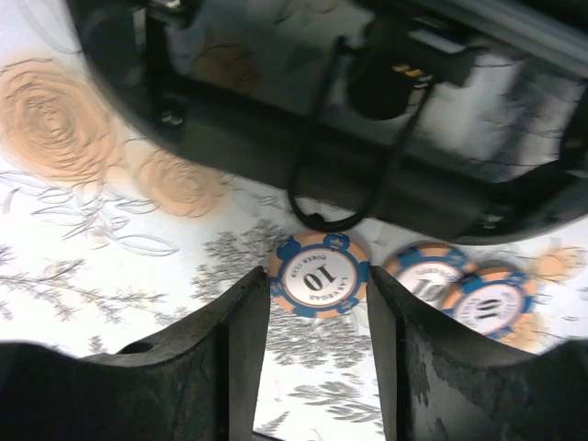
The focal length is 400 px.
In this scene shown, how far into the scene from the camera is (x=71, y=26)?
116 millimetres

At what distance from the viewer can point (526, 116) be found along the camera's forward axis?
0.395 ft

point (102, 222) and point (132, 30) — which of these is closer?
point (132, 30)

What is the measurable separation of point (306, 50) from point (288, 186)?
4.0cm

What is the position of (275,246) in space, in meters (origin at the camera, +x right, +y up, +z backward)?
(-0.007, -0.010, -0.148)

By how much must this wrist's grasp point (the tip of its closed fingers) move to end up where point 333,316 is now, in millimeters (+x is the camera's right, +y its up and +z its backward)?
(8, -20, -15)

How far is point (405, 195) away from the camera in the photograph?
11.1 cm

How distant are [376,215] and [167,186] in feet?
0.23

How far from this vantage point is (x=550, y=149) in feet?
0.41

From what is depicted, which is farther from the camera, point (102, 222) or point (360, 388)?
point (360, 388)

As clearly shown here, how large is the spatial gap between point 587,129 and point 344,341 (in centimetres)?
12.2

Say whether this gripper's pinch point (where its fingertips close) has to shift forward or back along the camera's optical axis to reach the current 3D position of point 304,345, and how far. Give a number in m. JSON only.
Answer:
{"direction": "forward", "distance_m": 0.024}

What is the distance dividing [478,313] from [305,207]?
83mm

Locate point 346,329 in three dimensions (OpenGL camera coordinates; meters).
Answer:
(0.023, -0.046, -0.168)

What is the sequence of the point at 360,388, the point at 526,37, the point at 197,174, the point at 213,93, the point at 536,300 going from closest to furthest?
the point at 526,37, the point at 213,93, the point at 197,174, the point at 536,300, the point at 360,388

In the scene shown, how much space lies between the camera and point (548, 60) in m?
0.07

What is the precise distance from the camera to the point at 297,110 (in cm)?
12.3

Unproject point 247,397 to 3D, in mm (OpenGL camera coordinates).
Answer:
(-12, -46, -103)

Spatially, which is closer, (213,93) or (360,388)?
(213,93)

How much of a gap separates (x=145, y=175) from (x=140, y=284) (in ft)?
0.16

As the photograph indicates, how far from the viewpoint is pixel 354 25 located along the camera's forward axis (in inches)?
4.37

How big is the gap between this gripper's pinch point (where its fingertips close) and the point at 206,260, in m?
0.04

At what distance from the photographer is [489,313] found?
15.5cm

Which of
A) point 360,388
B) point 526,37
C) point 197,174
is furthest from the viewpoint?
point 360,388

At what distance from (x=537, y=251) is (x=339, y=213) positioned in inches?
3.07

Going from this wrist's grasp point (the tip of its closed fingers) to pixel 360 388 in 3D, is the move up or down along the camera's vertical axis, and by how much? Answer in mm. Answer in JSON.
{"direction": "down", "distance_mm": 60}

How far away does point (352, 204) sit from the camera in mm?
114
